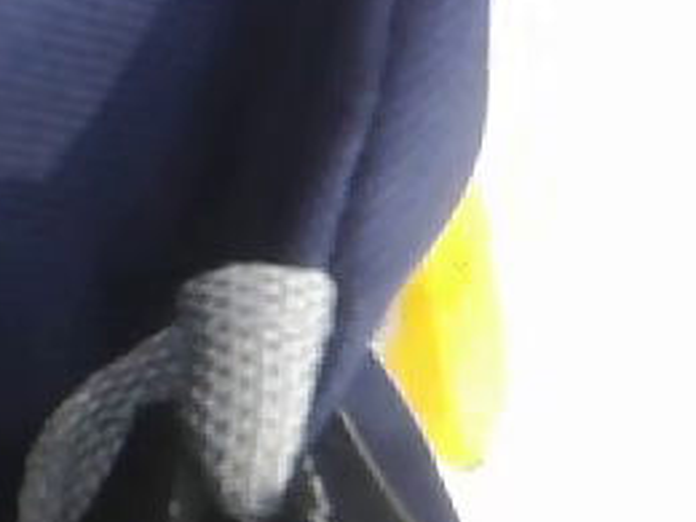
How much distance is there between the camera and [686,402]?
0.479 m

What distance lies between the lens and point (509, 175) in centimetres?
44.1

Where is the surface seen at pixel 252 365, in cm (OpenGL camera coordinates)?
(-0.7, -0.8, -10.2)

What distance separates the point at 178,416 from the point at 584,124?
0.392 m

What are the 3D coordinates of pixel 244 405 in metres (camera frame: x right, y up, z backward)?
(-0.008, -0.011, -0.101)

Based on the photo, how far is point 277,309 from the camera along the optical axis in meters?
0.103

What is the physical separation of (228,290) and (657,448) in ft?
1.236

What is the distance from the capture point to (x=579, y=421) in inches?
17.02

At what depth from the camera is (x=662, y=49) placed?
536 mm

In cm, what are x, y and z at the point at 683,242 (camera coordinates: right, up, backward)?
(12.4, 0.8, -50.7)

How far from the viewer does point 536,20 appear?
18.85 inches

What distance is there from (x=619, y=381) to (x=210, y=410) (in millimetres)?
367

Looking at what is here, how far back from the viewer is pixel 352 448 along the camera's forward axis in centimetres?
10.9

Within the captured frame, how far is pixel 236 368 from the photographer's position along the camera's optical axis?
102 millimetres

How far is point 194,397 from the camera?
4.05 inches
